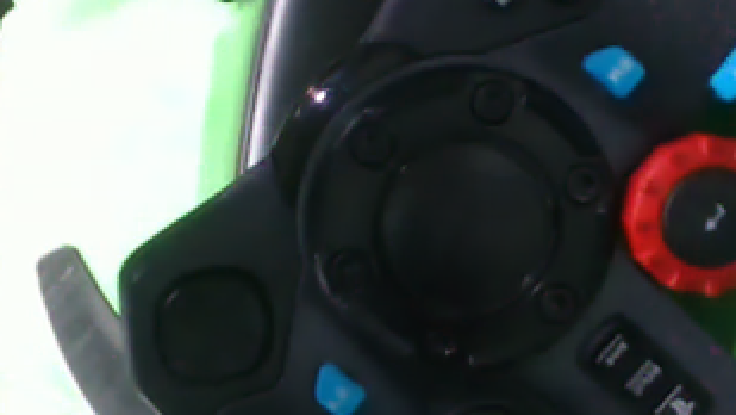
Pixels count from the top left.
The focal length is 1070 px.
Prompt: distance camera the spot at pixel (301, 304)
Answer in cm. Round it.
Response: 24

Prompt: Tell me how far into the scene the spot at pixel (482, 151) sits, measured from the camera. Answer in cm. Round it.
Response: 24

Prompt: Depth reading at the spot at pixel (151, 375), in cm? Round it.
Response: 24

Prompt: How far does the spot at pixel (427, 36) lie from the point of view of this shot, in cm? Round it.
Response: 23

